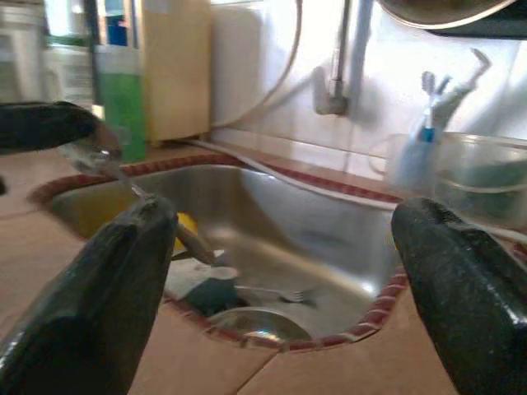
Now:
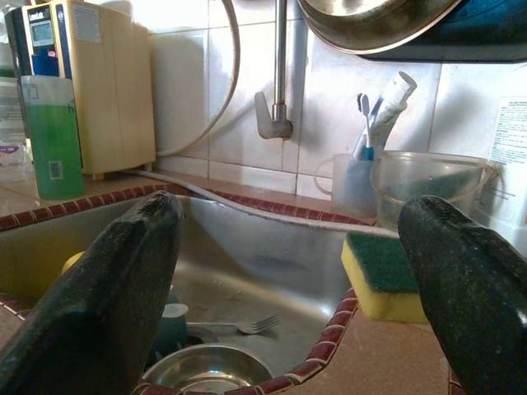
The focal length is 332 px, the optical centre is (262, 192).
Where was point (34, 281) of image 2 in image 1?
hidden
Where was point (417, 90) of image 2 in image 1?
[490, 70]
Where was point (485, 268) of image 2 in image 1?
on the gripper
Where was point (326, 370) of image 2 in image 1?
[379, 334]
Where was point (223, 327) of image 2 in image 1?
[267, 293]
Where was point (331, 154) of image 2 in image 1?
[387, 133]
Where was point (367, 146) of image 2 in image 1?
[427, 127]
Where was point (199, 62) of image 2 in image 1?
[258, 34]
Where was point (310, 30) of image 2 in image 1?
[376, 3]
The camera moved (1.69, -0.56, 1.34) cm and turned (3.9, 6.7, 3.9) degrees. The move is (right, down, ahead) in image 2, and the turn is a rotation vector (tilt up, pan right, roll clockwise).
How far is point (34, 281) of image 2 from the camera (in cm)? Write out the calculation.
Match in image 1: hidden, so can't triangulate
Depth by eye ≈ 42.1 cm
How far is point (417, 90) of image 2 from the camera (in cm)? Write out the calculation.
Match in image 1: (490, 70)
Lens distortion: small
Without the rotation = (490, 70) rotated by (-3.9, -6.7, -3.9) degrees = (426, 90)
Shift in x = 426 - 417 = 9 px, too small to triangulate
Depth by eye ≈ 43.9 cm
